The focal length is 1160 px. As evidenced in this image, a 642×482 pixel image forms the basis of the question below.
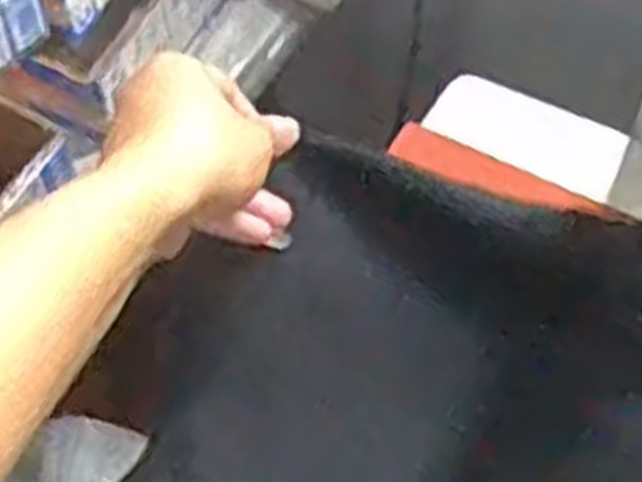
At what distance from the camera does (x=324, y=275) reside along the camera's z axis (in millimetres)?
567

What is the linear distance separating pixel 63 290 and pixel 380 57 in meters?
0.584

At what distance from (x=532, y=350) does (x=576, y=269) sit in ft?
0.143

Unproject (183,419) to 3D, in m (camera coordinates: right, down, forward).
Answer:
(-0.064, 0.082, 0.540)

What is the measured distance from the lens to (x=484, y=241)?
1.851ft

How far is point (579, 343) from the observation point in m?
0.541

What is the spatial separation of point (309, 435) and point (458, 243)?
0.116 m

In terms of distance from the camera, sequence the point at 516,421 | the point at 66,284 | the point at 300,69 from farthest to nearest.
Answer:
the point at 300,69
the point at 516,421
the point at 66,284

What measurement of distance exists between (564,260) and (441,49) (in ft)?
1.328

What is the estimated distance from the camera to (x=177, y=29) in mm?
818

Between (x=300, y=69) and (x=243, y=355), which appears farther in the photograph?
(x=300, y=69)

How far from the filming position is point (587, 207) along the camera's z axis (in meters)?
0.560

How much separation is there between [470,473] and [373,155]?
16.0 centimetres

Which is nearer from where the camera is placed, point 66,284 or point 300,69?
point 66,284

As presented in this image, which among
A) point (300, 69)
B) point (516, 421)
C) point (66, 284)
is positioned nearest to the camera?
point (66, 284)

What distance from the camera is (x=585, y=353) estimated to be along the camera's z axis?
0.540m

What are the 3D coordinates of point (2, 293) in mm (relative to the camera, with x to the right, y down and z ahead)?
(-103, 17, 373)

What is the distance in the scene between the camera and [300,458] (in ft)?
1.760

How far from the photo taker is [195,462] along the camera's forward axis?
527mm

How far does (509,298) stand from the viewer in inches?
21.76

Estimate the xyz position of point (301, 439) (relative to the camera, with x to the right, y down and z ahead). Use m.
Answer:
(-0.009, 0.090, 0.540)

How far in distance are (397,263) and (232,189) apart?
4.29 inches

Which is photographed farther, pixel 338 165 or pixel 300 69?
pixel 300 69
